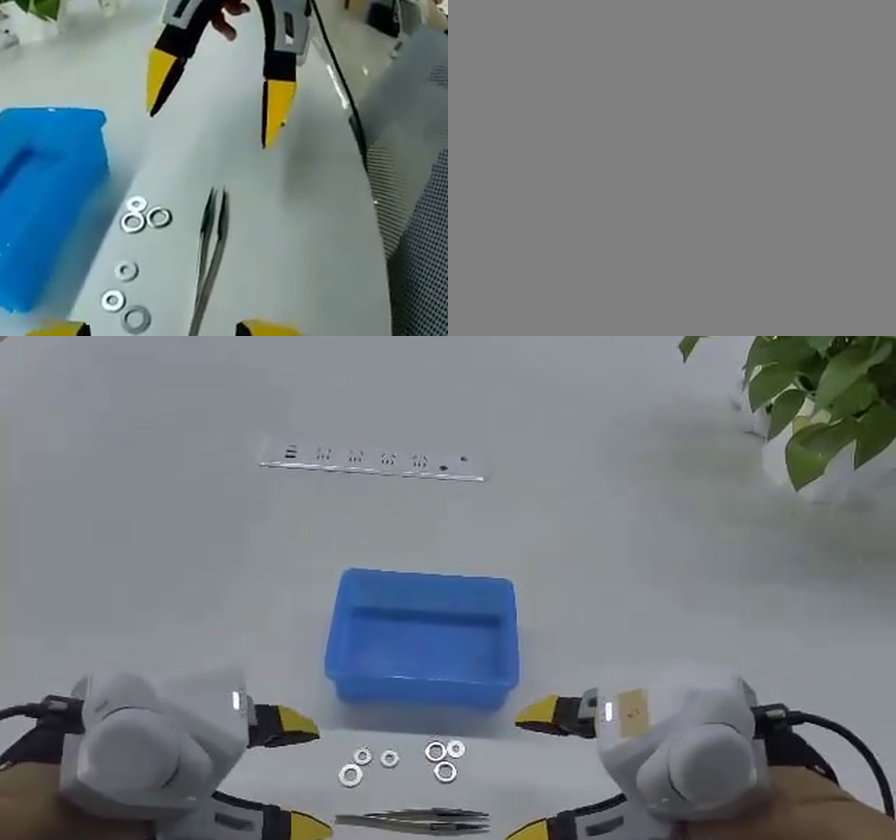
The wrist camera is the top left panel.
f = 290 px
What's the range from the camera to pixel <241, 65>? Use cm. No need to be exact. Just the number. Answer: 43
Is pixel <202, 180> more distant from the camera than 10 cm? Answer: Yes
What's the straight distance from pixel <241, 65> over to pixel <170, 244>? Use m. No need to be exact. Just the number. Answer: 0.32
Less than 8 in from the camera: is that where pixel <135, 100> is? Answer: No
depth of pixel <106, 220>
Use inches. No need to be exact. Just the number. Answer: 8
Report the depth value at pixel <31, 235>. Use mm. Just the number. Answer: 141
